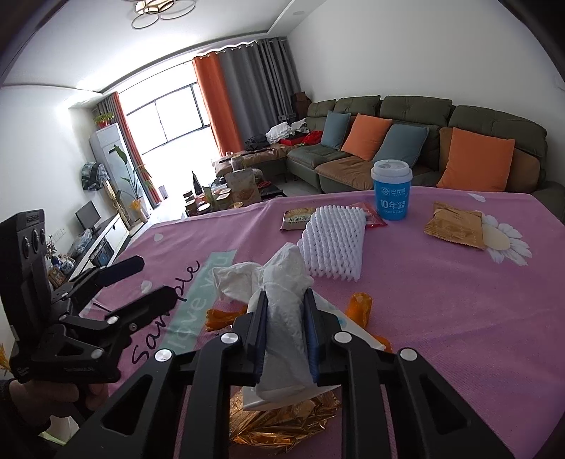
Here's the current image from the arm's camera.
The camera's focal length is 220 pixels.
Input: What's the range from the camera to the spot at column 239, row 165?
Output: I'd estimate 1.78m.
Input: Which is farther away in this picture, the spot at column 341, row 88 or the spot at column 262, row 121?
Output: Probably the spot at column 262, row 121.
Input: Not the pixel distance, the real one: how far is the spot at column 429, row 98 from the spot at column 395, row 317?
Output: Approximately 1.69m.
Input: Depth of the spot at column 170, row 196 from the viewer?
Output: That's 3.64m.
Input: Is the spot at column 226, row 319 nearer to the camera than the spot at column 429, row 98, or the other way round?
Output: The spot at column 226, row 319 sits closer.
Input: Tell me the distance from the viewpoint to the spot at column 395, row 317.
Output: Close to 0.16m.
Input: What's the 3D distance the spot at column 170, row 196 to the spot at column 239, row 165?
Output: Just about 2.58m.
